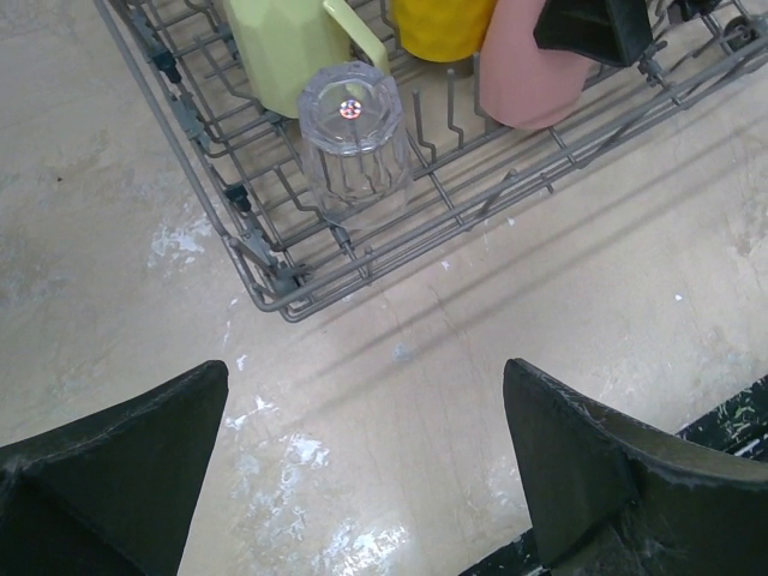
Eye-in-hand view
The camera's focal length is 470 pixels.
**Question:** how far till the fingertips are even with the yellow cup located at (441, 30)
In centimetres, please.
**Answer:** Roughly 30.1 centimetres.

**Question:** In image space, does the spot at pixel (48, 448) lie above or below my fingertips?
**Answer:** Below.

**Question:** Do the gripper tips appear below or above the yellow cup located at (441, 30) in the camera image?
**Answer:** Below.

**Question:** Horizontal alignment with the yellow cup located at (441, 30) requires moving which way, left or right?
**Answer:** Right.

